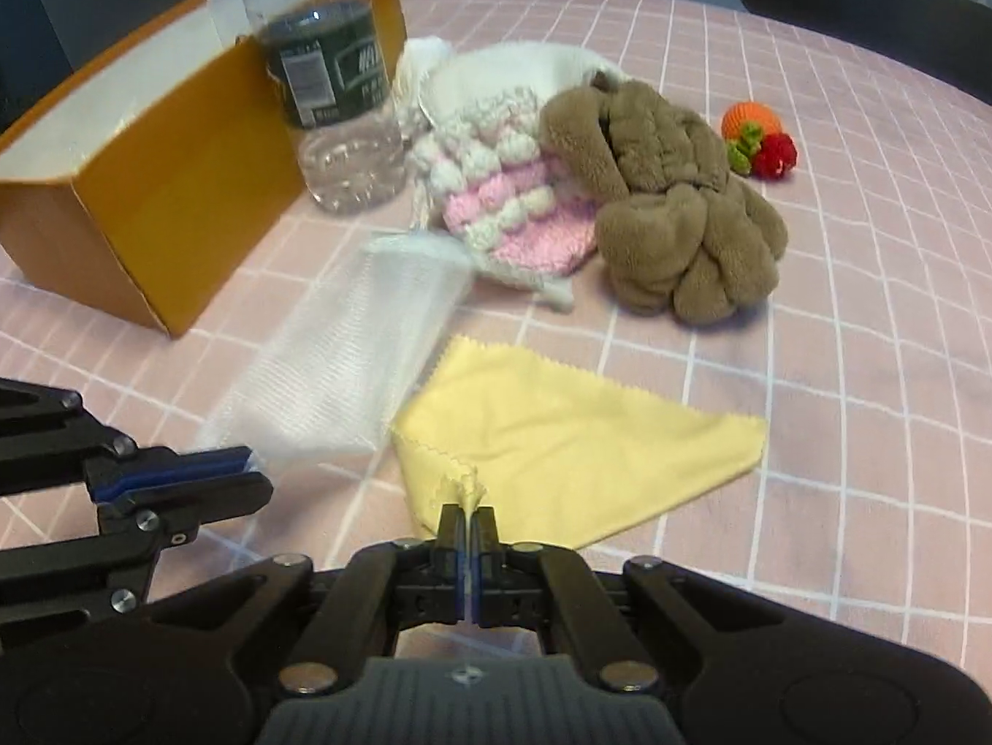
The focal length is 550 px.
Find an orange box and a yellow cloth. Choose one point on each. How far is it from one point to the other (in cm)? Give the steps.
Orange box: pixel (131, 191), depth ≈ 20.8 cm
Yellow cloth: pixel (573, 455), depth ≈ 21.0 cm
Offset across the image ≈ 23.2 cm
Depth offset = 21.0 - 20.8 = 0.2 cm
Straight-line distance = √(offset across the image² + depth offset²) = √(23.2² + 0.2²) = 23.2 cm
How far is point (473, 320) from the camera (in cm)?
25.5
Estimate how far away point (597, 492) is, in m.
0.20
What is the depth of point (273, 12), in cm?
20.1
